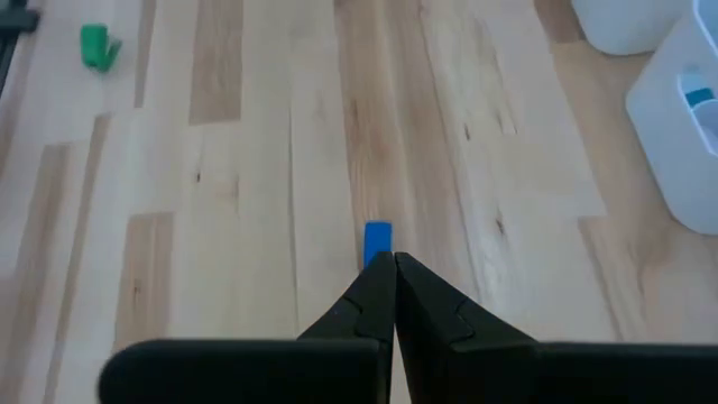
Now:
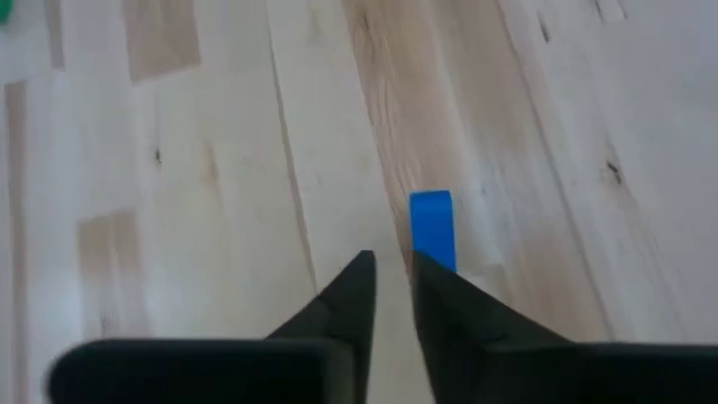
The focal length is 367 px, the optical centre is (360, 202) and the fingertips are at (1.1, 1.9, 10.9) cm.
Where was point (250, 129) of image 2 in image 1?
[266, 168]
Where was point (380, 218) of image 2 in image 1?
[346, 237]
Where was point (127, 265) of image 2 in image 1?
[160, 253]
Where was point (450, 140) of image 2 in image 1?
[398, 194]
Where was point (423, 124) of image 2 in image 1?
[383, 181]
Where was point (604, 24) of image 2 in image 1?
[503, 134]
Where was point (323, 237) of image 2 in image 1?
[306, 245]
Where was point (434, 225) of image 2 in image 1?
[378, 242]
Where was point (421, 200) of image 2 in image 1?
[372, 227]
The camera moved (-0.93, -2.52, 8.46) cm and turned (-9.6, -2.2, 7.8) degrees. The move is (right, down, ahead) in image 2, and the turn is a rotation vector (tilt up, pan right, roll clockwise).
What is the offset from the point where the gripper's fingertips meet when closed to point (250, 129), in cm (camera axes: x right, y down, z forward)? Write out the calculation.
In image 1: (266, 168)
Lens distortion: small
Corrected for the turn = (266, 168) rotated by (9.6, 2.2, -7.8) degrees = (271, 118)
Shift in x = 271 - 250 = 21 px
Pixels from centre = 271 - 360 = -89 px
Depth = (focal length × move right - pixels from centre × move ahead) / shift = (367 × (-0.93) - (-89) × 8.46) / 21 = (-341.31 - (-752.94)) / 21 = 411.63 / 21 = 19.6 cm
Right of the camera = (x - centre x) × depth / focal length = (250 - 360) × 19.6 / 367 = -5.9 cm
Down from the camera = (y - centre y) × depth / focal length = (129 - 202) × 19.6 / 367 = -3.9 cm
Offset = (right, down, depth) - fingertips = (-5.9, -3.9, 19.6) - (1.1, 1.9, 10.9) = (-7.0, -5.8, 8.7) cm
Between the fingers? no
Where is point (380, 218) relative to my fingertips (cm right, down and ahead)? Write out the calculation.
In image 1: (346, 237)
Lens distortion: small
Corrected for the turn = (346, 237) rotated by (9.6, 2.2, -7.8) degrees = (361, 176)
Shift in y = 176 - 218 = -42 px
Pixels from centre = 176 - 202 = -26 px
Depth = (focal length × move down - pixels from centre × move ahead) / shift = (367 × (-2.52) - (-26) × 8.46) / (-42) = (-924.84 - (-219.96)) / (-42) = -704.88 / (-42) = 16.8 cm
Right of the camera = (x - centre x) × depth / focal length = (380 - 360) × 16.8 / 367 = 0.9 cm
Down from the camera = (y - centre y) × depth / focal length = (218 - 202) × 16.8 / 367 = 0.7 cm
Offset = (right, down, depth) - fingertips = (0.9, 0.7, 16.8) - (1.1, 1.9, 10.9) = (-0.2, -1.2, 5.9) cm
Between the fingers? no
